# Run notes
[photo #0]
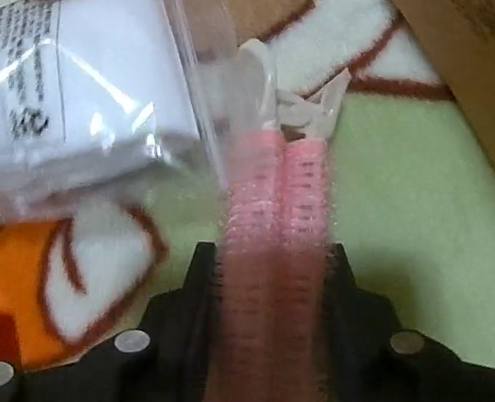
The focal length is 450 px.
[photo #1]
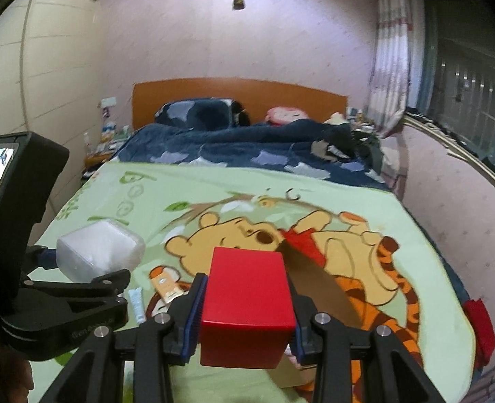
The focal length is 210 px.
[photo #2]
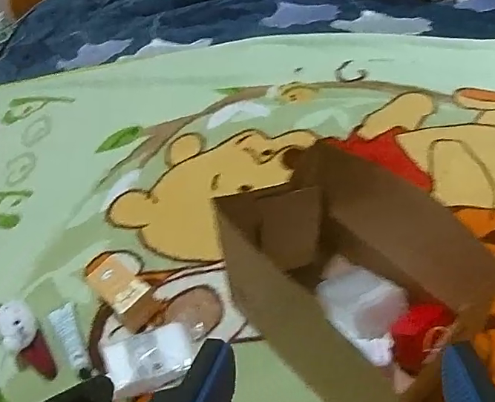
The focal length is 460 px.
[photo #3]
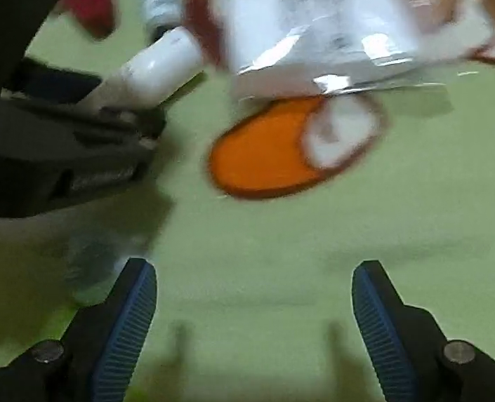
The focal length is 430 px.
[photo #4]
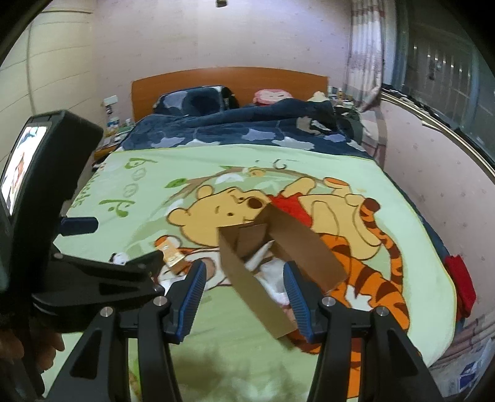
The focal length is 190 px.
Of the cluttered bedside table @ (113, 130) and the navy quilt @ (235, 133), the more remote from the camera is the cluttered bedside table.
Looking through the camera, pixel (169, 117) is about 55.1 inches away.
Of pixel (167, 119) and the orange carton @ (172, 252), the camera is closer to the orange carton @ (172, 252).
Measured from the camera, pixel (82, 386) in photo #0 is 2.6 inches away.
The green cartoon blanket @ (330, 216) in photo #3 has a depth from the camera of 7.6 inches.
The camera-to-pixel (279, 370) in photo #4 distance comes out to 11.5 inches.
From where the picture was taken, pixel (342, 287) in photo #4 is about 17.0 inches away.
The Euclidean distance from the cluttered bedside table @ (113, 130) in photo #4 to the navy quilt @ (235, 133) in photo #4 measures 56.2 inches.
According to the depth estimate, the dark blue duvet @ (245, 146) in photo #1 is 50.7 inches from the camera.
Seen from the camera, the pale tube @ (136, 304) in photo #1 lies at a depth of 15.9 inches.
